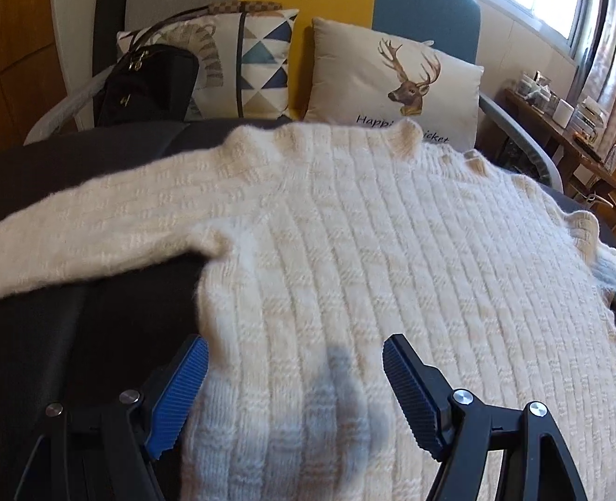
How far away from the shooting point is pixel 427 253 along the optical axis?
20.6 centimetres

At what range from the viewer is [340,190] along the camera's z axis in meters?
0.234

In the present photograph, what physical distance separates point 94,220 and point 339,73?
65.4 centimetres

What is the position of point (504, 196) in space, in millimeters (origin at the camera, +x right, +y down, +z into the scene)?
(237, -67, 283)

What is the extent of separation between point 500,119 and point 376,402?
0.863 metres

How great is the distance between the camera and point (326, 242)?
195 mm

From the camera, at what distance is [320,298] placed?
168 mm

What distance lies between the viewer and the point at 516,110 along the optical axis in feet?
3.090

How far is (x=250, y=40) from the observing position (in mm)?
540

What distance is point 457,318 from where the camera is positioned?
0.173 meters

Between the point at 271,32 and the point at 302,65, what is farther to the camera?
the point at 302,65

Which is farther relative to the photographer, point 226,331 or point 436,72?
point 436,72

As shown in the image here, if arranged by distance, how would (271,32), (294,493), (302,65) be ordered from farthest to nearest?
1. (302,65)
2. (271,32)
3. (294,493)

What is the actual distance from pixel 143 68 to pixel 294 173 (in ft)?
1.905

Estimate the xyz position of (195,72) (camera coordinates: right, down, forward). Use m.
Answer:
(-0.261, -0.430, 0.551)

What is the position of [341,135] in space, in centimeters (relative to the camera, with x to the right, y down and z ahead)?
(3.5, -12.0, 28.1)

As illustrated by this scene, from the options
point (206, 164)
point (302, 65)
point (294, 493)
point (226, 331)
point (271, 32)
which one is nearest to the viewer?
point (294, 493)

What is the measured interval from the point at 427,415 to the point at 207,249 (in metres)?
0.146

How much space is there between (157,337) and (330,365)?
99mm

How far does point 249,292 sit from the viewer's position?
0.158 metres

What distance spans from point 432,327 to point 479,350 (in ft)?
0.132

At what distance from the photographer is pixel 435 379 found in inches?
3.18

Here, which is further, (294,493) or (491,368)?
(491,368)
